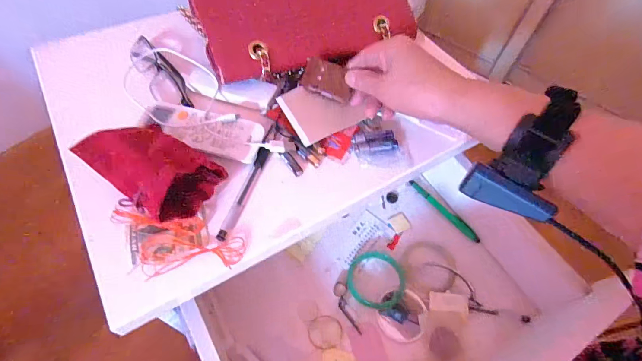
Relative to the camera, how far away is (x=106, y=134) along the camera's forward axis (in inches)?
12.70

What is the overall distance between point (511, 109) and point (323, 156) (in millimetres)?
179

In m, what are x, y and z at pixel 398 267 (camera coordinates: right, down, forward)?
(0.105, 0.118, 0.468)

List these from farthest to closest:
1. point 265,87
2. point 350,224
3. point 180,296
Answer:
point 350,224
point 265,87
point 180,296

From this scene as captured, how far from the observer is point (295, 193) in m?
0.344

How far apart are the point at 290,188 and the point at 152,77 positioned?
220 millimetres

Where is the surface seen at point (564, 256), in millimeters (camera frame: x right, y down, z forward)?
(287, 90, 408)

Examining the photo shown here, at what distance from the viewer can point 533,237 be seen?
43.8cm

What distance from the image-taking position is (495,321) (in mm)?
440

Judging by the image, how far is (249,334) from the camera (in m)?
0.412

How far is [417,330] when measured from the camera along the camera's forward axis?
1.400 feet

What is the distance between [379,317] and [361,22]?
37.2cm

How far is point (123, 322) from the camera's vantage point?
0.888ft

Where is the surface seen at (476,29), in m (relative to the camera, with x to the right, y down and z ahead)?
(0.438, -0.424, 0.972)

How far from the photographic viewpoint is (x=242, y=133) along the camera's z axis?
0.356 meters

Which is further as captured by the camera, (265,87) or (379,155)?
(265,87)

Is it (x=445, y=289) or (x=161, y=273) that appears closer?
(x=161, y=273)

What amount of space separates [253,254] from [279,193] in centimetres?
6.6

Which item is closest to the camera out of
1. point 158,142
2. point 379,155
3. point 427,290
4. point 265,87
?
point 158,142

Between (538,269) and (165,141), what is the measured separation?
0.459 metres

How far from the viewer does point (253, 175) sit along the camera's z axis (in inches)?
13.58

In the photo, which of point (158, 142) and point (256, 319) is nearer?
point (158, 142)

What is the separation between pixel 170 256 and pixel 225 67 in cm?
22.6
